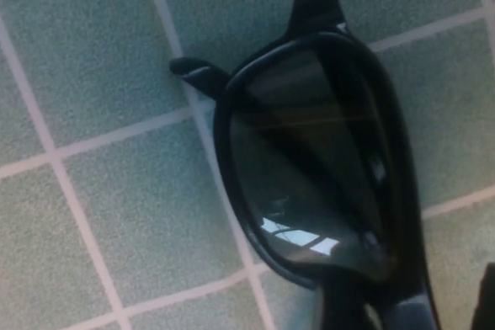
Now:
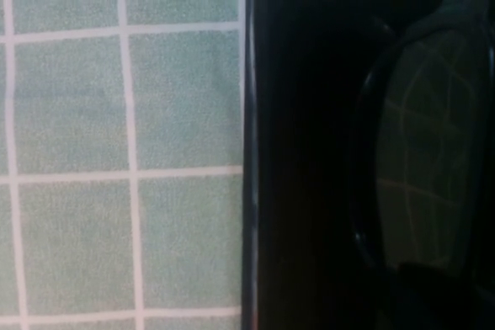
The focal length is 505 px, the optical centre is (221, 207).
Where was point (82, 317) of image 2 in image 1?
out of view
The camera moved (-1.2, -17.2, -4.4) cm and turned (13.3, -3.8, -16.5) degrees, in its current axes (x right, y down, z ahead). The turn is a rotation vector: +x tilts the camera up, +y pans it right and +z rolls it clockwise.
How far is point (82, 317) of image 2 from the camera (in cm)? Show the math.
Same point in image 1: out of view, so can't triangulate
Depth ≈ 17.4 cm
